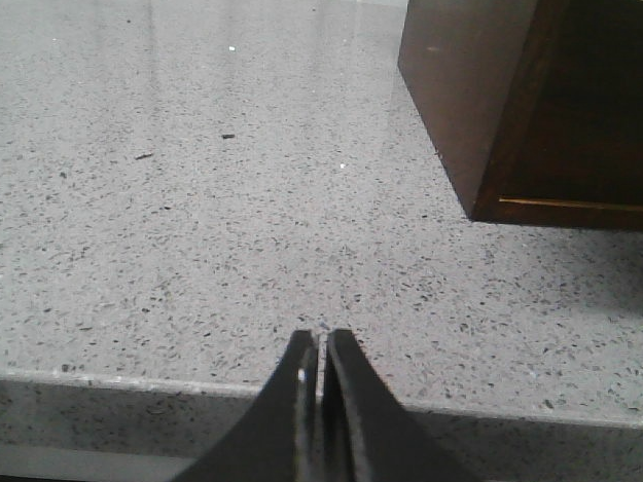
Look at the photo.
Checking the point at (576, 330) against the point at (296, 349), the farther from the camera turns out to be the point at (576, 330).
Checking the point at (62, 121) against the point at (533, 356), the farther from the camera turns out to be the point at (62, 121).
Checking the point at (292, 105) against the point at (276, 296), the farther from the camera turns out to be the point at (292, 105).
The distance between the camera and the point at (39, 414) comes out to 167 mm.
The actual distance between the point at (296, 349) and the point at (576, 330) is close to 142 mm.
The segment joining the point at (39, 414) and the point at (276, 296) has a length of 86 mm.
